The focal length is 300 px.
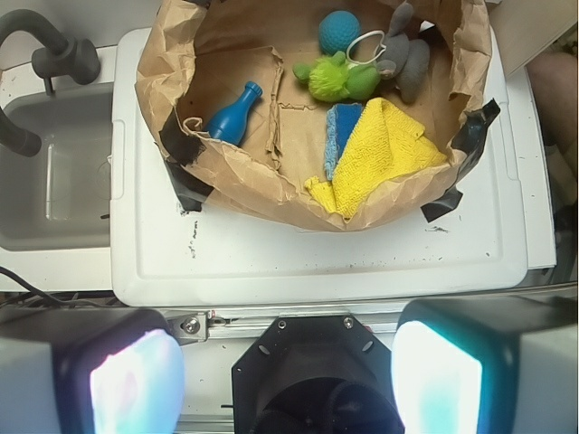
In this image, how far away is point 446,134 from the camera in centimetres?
27.4

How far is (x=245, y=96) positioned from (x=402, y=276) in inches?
8.77

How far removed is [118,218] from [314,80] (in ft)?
0.757

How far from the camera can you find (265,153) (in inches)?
11.12

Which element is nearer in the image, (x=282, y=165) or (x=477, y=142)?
(x=477, y=142)

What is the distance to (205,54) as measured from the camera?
0.985 ft

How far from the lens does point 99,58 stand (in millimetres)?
329

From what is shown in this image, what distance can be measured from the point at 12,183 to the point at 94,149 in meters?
0.105

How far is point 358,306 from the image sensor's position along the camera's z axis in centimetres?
27.8

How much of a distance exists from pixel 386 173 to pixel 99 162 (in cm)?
34.5

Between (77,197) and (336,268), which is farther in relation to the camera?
(77,197)

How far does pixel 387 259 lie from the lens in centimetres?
27.9

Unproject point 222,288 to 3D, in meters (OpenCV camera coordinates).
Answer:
(-0.051, 0.064, 0.284)

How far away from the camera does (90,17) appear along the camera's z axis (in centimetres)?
29.1

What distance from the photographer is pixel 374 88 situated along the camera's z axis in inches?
10.56

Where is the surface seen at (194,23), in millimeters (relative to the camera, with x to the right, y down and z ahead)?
(-56, -136, 197)

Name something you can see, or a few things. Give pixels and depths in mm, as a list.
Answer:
- white tray [362, 262]: 280 mm
- blue bottle [232, 115]: 271 mm
- brown paper bag nest [262, 185]: 168 mm

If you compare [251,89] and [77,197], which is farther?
[77,197]
